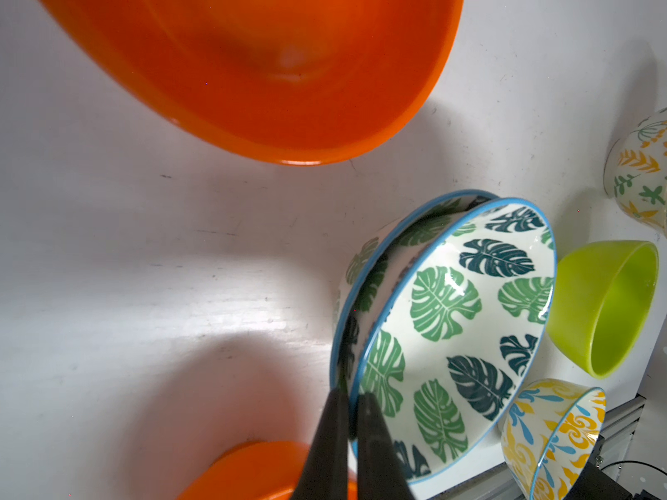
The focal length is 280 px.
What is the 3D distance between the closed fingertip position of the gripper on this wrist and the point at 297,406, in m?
0.086

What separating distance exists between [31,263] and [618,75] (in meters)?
0.408

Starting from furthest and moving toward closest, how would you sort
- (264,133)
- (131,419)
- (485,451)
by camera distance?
(485,451), (131,419), (264,133)

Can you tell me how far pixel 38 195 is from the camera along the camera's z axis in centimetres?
10.1

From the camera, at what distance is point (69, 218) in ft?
0.347

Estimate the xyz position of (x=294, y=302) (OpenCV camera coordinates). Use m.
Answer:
(-0.020, 0.026, 0.151)

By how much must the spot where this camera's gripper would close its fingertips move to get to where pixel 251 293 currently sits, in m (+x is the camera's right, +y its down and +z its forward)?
(-0.047, -0.029, 0.044)

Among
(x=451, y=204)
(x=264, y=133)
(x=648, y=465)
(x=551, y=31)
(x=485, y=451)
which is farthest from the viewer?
(x=648, y=465)

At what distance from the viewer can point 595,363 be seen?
23.6 cm

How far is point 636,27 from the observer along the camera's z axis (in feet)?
0.733

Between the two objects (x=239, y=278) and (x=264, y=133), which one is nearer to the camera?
(x=264, y=133)

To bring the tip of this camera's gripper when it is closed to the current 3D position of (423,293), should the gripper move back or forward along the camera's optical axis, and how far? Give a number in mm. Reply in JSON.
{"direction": "forward", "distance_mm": 62}

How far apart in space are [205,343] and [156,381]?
0.078 feet

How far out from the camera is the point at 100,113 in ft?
0.335

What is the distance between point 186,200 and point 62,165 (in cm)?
3.7

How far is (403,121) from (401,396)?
129 millimetres

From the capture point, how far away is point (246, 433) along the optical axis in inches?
6.21

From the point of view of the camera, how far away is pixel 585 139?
0.230 meters

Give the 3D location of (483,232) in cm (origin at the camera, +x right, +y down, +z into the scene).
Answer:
(7.6, -0.8, 13.6)

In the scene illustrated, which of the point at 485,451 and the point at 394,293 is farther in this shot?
the point at 485,451

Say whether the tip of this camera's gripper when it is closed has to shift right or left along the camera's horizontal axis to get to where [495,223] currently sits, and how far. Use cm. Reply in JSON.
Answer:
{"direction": "right", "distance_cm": 6.8}

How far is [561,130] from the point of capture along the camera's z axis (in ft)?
0.695

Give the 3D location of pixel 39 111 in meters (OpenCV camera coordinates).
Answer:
(-0.093, -0.042, 0.096)

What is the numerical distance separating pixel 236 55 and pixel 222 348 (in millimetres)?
118

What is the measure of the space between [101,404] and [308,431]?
106 mm

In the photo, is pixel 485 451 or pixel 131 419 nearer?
pixel 131 419

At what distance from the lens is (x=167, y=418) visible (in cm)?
13.8
